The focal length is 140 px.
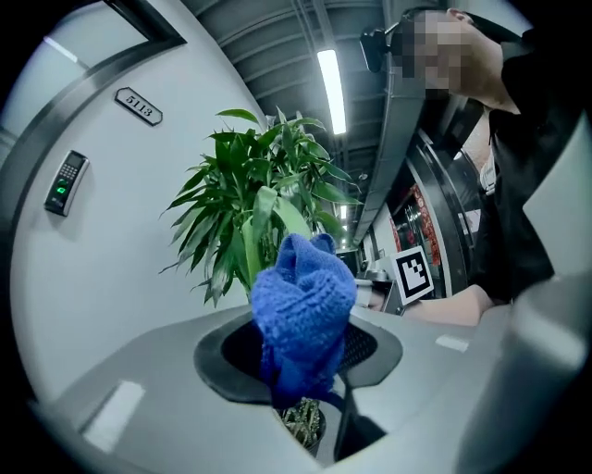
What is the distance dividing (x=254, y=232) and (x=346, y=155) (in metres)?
2.970

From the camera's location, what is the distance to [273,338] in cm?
6.6

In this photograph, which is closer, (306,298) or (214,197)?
(306,298)

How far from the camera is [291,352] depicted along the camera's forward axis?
0.066 m

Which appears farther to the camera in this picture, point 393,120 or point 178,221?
point 393,120

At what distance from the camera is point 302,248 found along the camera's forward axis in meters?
0.094

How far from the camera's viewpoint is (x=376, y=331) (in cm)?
6.0

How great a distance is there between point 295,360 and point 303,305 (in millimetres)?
37

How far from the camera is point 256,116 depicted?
1.409m

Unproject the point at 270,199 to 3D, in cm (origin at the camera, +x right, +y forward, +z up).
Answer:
(-4.1, 23.6, 6.1)

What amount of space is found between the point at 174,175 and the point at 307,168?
1.915 feet

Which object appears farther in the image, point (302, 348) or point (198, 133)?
point (198, 133)

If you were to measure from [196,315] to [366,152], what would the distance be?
3.396m

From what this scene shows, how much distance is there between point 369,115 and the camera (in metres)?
1.667

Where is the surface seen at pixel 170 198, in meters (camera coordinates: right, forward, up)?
(-0.517, 0.462, 0.150)

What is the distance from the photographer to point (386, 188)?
3.156 meters

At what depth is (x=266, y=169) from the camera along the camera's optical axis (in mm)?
377

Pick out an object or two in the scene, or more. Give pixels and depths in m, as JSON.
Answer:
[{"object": "cloth", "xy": [304, 310], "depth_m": 0.069}, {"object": "plant", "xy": [260, 205], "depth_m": 0.226}]
